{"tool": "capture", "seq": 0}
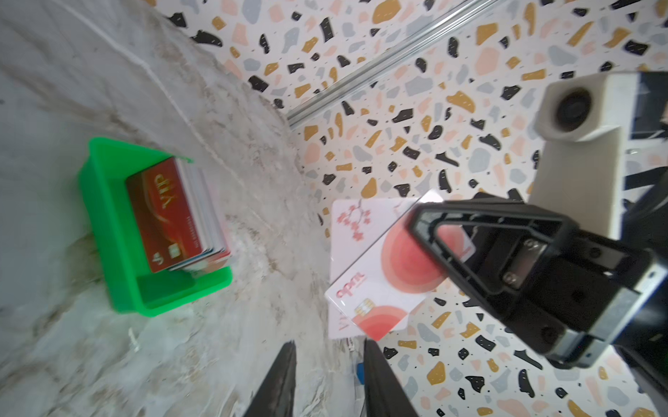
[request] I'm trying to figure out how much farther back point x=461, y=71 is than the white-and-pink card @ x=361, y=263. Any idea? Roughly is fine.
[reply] Around 504 millimetres, I think.
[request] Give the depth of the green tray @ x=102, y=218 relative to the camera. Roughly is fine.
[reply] 173 millimetres from the camera.
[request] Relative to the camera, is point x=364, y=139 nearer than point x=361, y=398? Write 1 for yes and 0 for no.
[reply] 0
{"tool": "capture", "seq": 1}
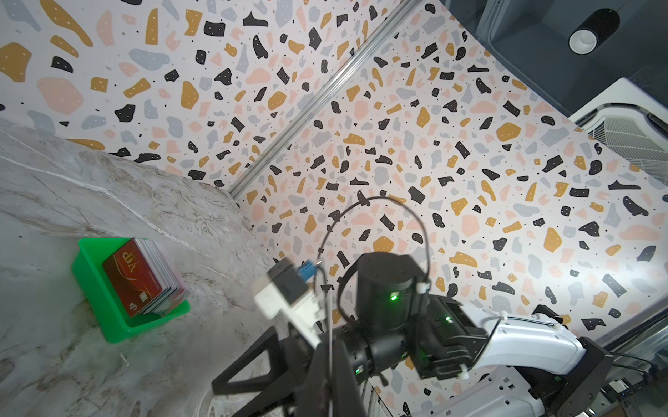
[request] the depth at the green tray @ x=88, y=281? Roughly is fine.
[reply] Its depth is about 279 millimetres.
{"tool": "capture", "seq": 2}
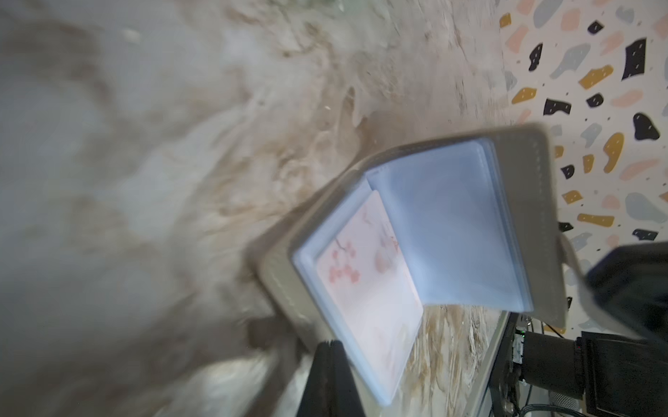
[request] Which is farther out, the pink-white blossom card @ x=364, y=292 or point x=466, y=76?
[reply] Point x=466, y=76 is farther.
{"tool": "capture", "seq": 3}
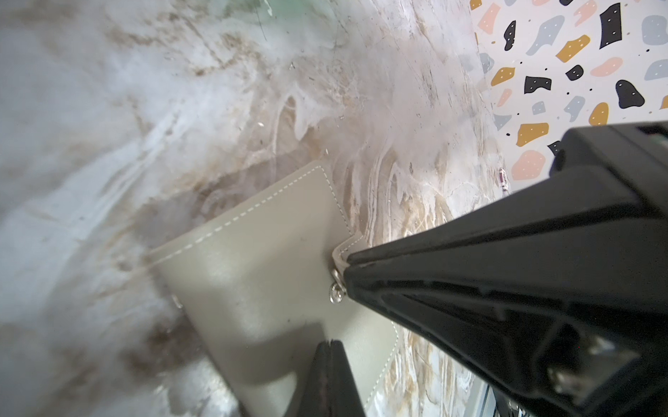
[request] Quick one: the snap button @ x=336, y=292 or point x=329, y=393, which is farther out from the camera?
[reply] The snap button @ x=336, y=292 is more distant.
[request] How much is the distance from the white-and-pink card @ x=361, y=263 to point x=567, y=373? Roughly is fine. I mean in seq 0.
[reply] It's about 763 millimetres.
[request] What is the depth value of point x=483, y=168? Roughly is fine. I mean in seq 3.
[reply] Around 360 millimetres.
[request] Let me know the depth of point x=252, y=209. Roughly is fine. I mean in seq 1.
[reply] 890 millimetres or so.
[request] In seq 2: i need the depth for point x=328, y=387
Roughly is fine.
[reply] 68 millimetres from the camera.
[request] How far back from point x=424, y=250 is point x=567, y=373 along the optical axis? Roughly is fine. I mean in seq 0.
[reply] About 420 millimetres further away.
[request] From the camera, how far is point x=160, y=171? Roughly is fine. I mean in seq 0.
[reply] Maybe 217 millimetres.
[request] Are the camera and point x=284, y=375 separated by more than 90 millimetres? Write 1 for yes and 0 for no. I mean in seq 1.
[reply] 1
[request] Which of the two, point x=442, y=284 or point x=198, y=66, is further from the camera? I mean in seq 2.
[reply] That's point x=442, y=284.
